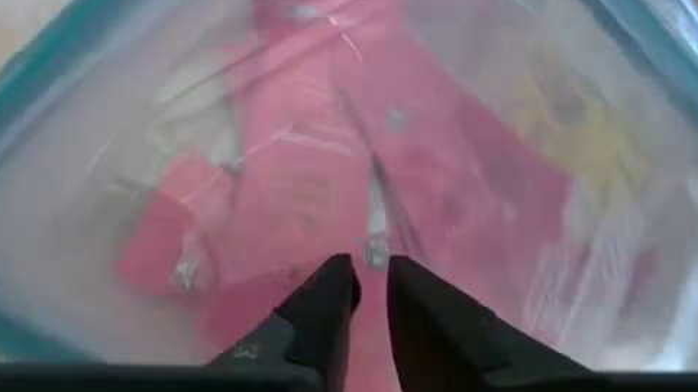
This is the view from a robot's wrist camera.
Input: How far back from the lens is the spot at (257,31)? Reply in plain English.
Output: Somewhere near 17.0 cm.
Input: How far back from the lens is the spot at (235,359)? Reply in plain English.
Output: Somewhere near 6.1 cm.
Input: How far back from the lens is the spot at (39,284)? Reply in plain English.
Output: Somewhere near 13.5 cm.
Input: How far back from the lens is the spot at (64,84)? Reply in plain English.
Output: Somewhere near 14.5 cm.
